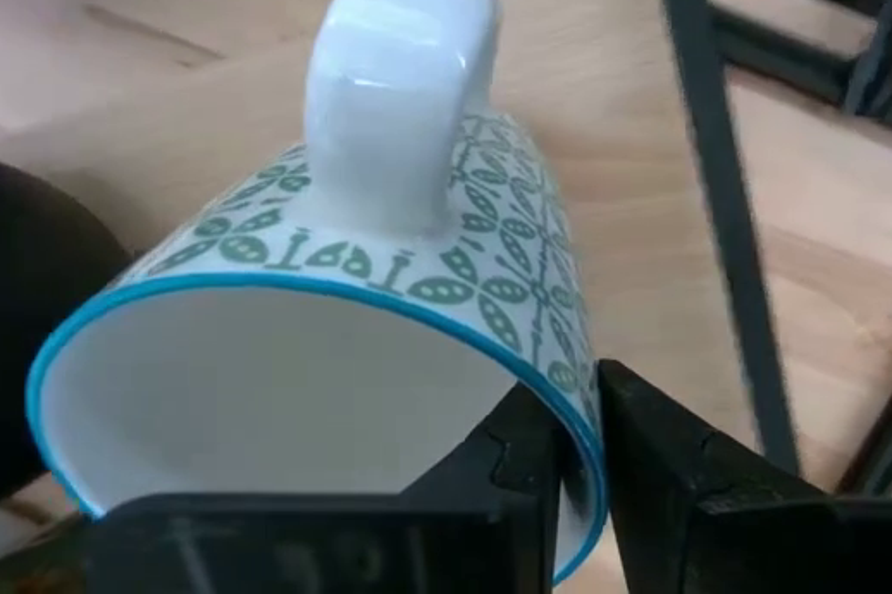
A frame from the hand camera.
- Horizontally, does moving the gripper right lead toward the white mug?
- No.
- Would the gripper's fingertips need to travel 14 cm or less in a straight line to reach the handle?
- Yes.
- Relative to where the white mug is in the frame, is the handle up or down?
- Up.
